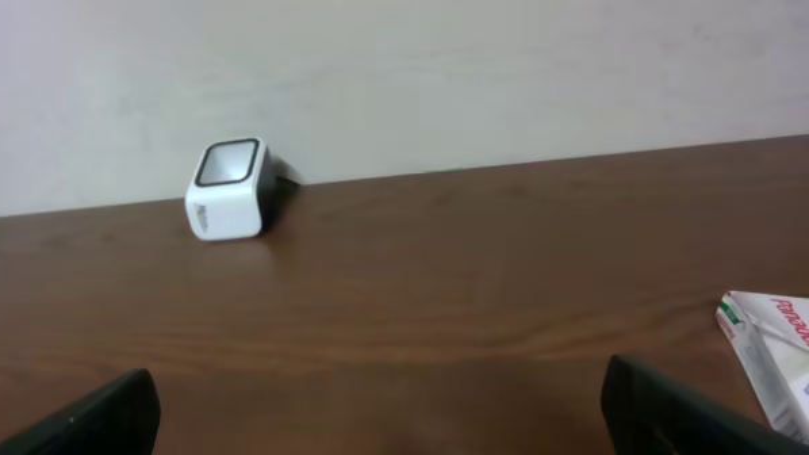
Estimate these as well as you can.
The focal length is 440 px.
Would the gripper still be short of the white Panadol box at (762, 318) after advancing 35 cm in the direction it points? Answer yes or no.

no

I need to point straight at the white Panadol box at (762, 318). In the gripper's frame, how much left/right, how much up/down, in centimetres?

You'd move 23.7 cm to the right and 8.1 cm down.

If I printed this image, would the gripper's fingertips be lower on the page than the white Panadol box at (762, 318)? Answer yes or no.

Yes.

